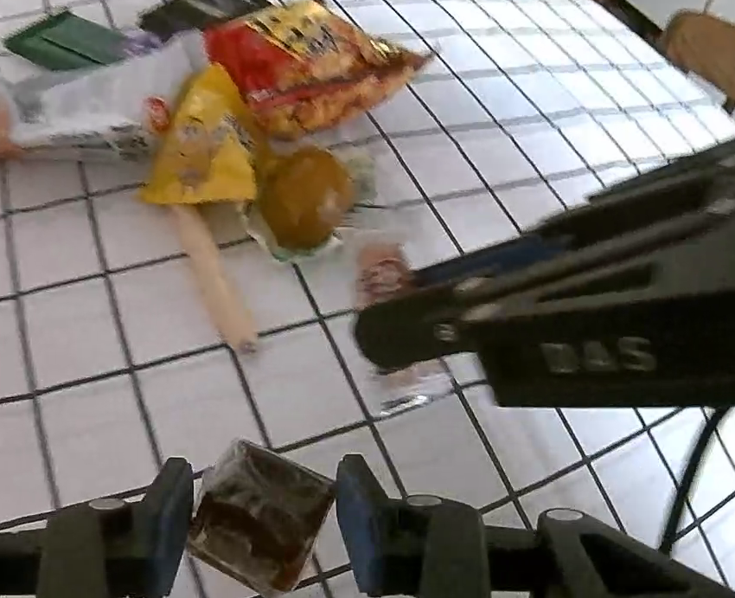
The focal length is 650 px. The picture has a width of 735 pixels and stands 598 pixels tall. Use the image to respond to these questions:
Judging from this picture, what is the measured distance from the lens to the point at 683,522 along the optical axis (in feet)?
0.766

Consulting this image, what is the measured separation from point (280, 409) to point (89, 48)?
9.20 inches

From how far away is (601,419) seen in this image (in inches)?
9.98

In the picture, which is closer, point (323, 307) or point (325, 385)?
point (325, 385)

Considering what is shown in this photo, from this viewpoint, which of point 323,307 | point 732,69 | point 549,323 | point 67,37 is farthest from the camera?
point 732,69

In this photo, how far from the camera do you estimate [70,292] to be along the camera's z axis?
0.776ft

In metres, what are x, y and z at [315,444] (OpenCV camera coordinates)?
(-0.018, 0.051, 0.222)

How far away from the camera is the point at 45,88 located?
10.63 inches

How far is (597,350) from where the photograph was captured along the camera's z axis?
108mm

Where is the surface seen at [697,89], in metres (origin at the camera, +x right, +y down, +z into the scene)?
(0.273, -0.167, 0.459)

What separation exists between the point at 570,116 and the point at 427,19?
120 mm

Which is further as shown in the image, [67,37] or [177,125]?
[67,37]

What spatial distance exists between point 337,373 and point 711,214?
0.152 metres

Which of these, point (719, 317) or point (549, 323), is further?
point (549, 323)

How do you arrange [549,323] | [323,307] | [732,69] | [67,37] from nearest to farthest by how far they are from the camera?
1. [549,323]
2. [323,307]
3. [67,37]
4. [732,69]

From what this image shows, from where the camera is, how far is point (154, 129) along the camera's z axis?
25.4cm

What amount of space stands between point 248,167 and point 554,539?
0.646 feet

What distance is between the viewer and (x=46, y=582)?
69 mm

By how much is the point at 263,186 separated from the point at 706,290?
7.86 inches

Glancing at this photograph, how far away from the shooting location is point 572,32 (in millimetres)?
459

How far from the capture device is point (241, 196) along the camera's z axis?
0.816 feet

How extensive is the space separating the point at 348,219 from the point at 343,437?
0.343 ft

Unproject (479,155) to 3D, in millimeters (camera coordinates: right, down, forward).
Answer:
(61, -76, 336)
